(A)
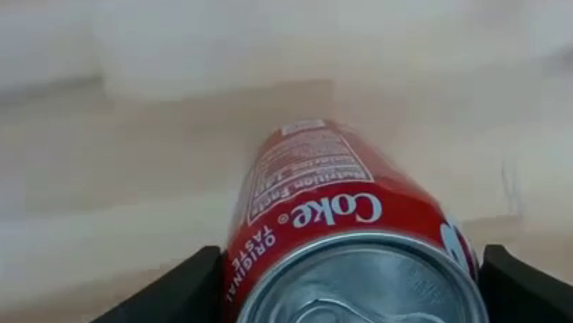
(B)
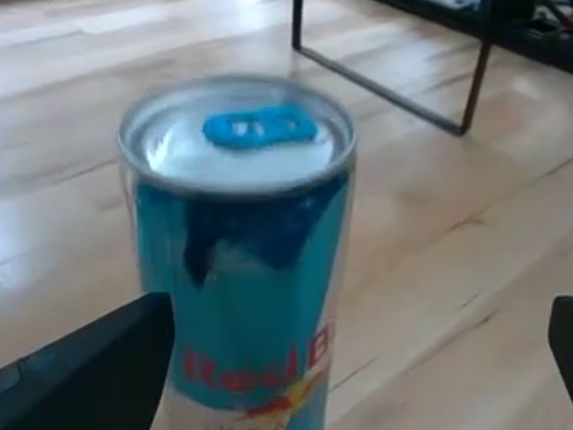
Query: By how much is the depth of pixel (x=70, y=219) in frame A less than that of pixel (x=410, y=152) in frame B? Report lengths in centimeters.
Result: 16.0 cm
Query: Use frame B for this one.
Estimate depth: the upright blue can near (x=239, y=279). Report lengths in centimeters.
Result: ~11.9 cm
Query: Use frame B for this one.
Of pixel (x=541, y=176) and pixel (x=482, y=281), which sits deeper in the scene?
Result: Pixel (x=541, y=176)
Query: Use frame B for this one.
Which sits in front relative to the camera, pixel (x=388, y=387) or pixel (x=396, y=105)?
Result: Pixel (x=388, y=387)
